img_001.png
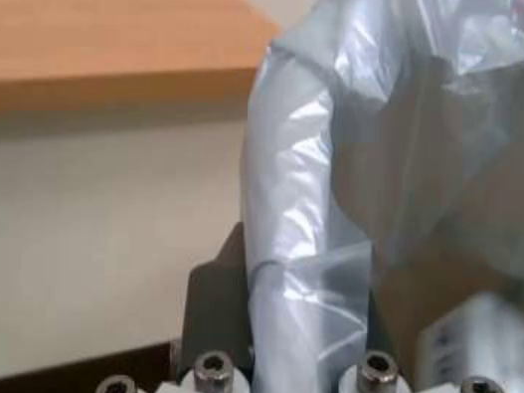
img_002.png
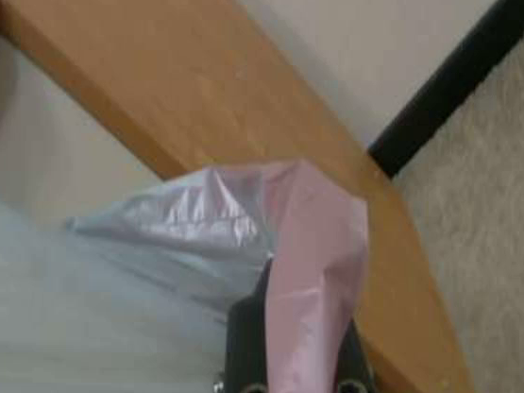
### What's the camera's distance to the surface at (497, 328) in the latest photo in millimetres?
448

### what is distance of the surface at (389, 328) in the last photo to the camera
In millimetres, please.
351

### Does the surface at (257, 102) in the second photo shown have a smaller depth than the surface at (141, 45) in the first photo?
no

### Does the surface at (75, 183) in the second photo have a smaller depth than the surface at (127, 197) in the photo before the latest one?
yes

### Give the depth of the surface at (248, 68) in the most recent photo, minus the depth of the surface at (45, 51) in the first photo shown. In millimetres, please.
152

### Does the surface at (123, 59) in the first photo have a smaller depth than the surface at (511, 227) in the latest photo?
yes

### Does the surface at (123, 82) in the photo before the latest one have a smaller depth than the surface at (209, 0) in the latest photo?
yes

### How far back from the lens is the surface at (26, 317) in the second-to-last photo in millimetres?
306

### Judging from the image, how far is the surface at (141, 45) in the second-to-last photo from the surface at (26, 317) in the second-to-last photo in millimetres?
152

